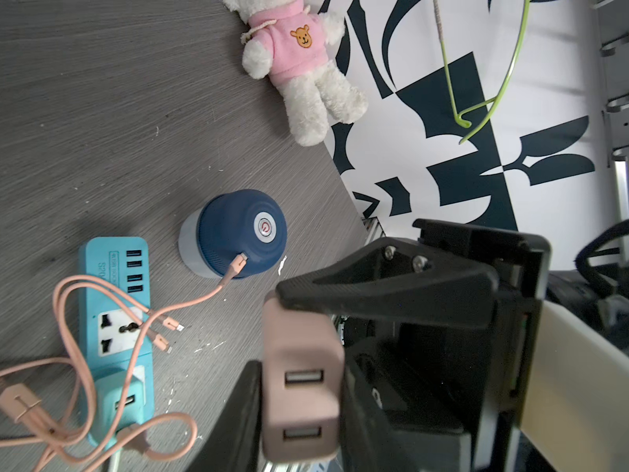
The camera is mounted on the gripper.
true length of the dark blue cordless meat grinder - 127 mm
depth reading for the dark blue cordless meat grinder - 245 mm
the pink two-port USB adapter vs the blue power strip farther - The blue power strip
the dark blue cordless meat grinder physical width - 82 mm
